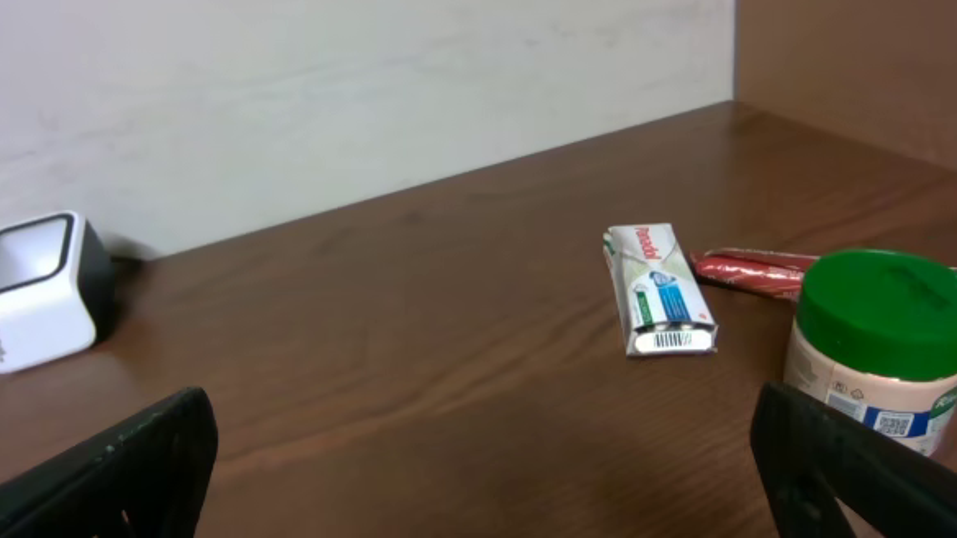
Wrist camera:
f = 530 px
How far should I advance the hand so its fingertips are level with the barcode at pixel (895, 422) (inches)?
4.0 in

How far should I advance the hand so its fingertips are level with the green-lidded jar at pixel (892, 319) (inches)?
4.5 in

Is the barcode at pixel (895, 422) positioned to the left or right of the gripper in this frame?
Right

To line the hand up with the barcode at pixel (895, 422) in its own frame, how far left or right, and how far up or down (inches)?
Right by 7.0 in, down by 3.7 in

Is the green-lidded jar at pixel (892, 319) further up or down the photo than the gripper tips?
Up

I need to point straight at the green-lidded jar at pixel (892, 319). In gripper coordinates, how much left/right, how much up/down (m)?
Right by 0.171 m, down by 0.048 m

